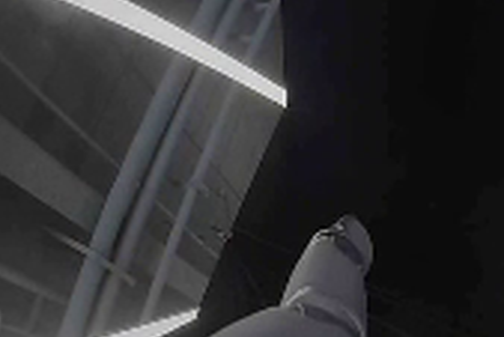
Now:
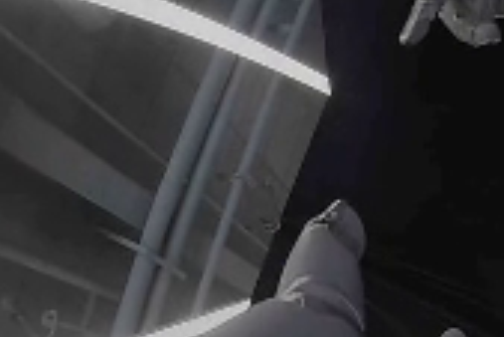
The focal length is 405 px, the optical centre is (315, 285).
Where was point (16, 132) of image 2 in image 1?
out of view
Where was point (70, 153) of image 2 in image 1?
[21, 150]
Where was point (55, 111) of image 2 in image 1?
[8, 105]
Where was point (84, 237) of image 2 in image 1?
[33, 236]
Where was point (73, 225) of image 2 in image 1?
[21, 223]
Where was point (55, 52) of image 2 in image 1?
[12, 44]
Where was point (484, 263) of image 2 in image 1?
[431, 280]
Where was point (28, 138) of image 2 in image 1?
out of view
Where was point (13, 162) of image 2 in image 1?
out of view
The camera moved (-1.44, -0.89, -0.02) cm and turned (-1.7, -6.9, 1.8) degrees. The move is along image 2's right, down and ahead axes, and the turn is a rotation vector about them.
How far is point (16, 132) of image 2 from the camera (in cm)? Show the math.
Same point in image 1: out of view, so can't triangulate
Depth by eye ≈ 188.9 cm
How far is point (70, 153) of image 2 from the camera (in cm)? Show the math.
Same point in image 1: (21, 150)
Lens distortion: too large to triangulate
Depth by eye ≈ 217.4 cm
